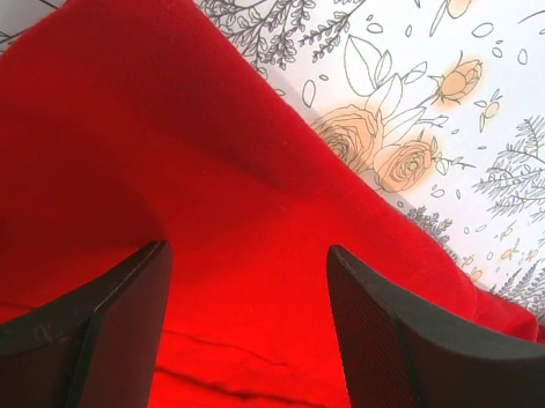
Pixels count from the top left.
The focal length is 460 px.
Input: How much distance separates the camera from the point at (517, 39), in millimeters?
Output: 175 millimeters
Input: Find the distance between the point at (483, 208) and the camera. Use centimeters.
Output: 24.6 centimeters
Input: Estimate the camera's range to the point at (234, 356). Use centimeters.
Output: 22.4 centimeters
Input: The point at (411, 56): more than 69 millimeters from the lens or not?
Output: Yes
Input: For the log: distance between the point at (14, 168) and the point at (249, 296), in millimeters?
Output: 112 millimeters
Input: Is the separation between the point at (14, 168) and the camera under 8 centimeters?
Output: No
